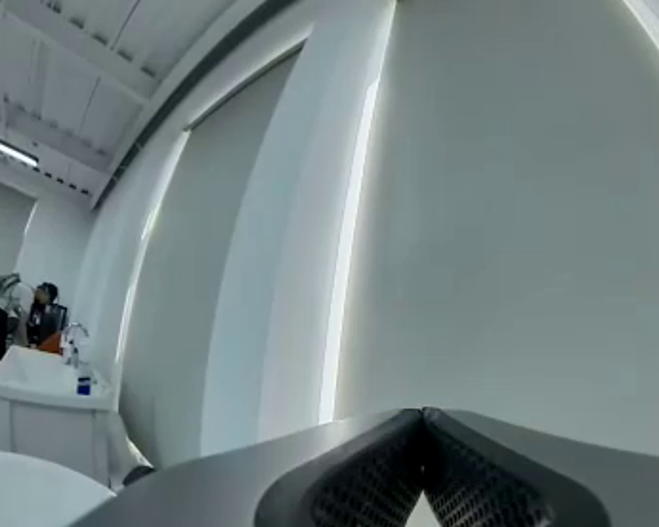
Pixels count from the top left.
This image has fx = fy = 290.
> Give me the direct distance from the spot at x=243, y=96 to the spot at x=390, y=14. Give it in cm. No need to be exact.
roughly 102 centimeters
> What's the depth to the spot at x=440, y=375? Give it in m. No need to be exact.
roughly 0.47 meters
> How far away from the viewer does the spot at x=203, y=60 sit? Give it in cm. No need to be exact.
roughly 180 centimeters
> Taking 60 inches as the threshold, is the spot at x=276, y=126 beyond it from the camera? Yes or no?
no
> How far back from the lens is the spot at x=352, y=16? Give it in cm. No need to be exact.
roughly 82 centimeters
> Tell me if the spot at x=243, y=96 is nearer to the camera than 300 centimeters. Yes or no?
yes
